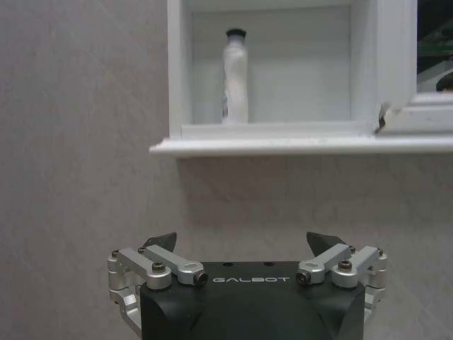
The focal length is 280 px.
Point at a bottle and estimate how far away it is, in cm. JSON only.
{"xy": [235, 100], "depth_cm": 41.4}
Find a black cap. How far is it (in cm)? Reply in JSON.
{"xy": [231, 32], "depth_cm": 42.2}
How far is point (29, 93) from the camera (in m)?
0.519
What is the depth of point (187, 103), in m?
0.440
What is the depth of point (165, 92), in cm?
49.9
